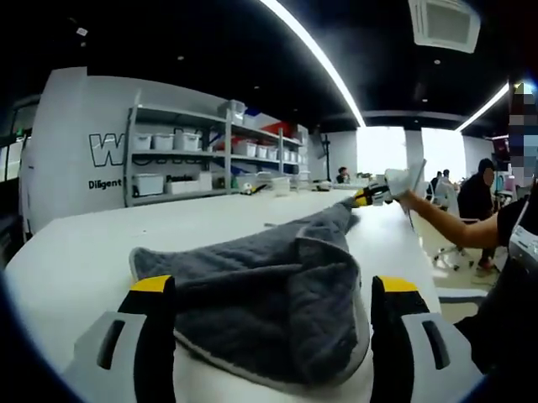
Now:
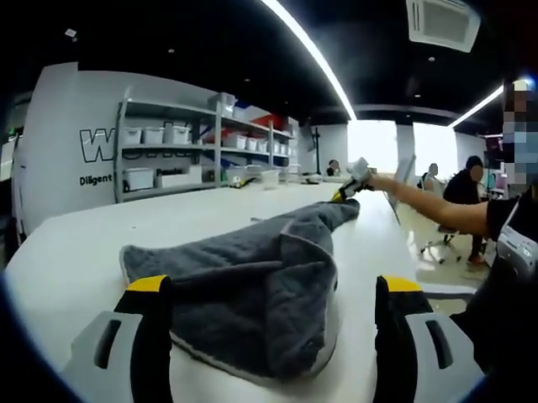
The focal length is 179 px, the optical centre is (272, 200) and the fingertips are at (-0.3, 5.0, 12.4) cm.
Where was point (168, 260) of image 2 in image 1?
[181, 264]
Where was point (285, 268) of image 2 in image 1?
[305, 270]
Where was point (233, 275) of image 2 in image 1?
[251, 279]
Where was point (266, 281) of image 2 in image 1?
[286, 284]
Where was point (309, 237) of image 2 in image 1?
[327, 240]
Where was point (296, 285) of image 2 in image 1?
[319, 286]
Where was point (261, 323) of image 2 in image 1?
[284, 327]
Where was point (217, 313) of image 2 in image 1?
[235, 318]
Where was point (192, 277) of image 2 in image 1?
[207, 281]
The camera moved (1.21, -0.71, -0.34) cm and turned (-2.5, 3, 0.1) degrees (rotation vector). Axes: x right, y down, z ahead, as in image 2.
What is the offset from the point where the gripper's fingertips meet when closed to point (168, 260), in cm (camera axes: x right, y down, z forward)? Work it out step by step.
Match in image 1: (181, 264)
Lens distortion: too large to triangulate
Depth: about 22.0 cm
Right of the camera: about -15.3 cm
Down from the camera: about 8.8 cm
From the fingertips = (right, down, depth) - fingertips = (-15.3, 8.8, 22.0) - (-0.3, 5.0, 12.4) = (-15.0, 3.8, 9.6) cm
Is that point where the fingertips would close? no
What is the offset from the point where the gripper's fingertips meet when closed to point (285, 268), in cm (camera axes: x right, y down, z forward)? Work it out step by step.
Match in image 1: (305, 270)
Lens distortion: too large to triangulate
Depth: about 19.1 cm
Right of the camera: about 1.4 cm
Down from the camera: about 7.6 cm
From the fingertips = (right, down, depth) - fingertips = (1.4, 7.6, 19.1) - (-0.3, 5.0, 12.4) = (1.7, 2.6, 6.7) cm
Is that point where the fingertips would close? no
